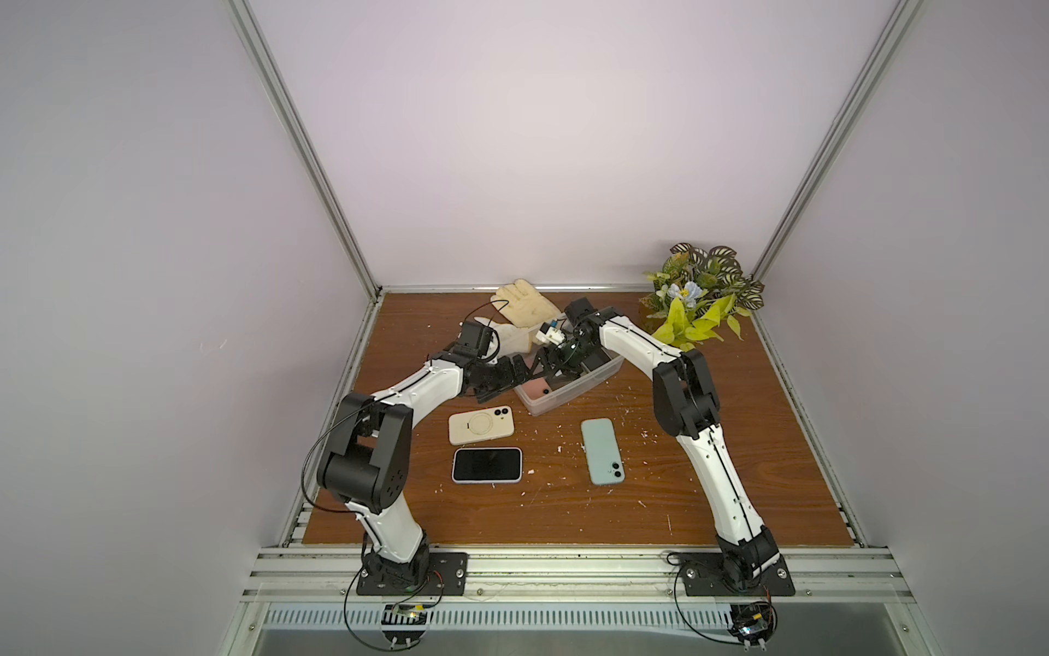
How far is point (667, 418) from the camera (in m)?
0.663
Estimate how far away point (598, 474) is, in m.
0.865
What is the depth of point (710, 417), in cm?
66.7
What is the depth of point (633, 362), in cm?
75.4
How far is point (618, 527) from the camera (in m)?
0.807
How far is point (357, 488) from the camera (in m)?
0.478
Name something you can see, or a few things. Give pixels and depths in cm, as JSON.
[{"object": "mint green case phone", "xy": [603, 450], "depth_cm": 90.4}, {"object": "black screen lilac phone", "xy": [471, 466], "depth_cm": 89.1}, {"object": "aluminium front rail", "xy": [496, 575], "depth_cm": 76.4}, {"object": "artificial plant in vase", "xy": [696, 293], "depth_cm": 84.3}]
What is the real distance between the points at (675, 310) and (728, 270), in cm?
20.7
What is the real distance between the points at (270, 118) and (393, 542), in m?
0.870
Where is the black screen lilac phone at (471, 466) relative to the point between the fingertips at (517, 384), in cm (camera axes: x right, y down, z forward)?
-10.2, 17.6, -5.5
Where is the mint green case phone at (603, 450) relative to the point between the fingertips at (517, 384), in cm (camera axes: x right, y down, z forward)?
19.9, 14.6, -4.2
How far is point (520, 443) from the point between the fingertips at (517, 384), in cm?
13.6
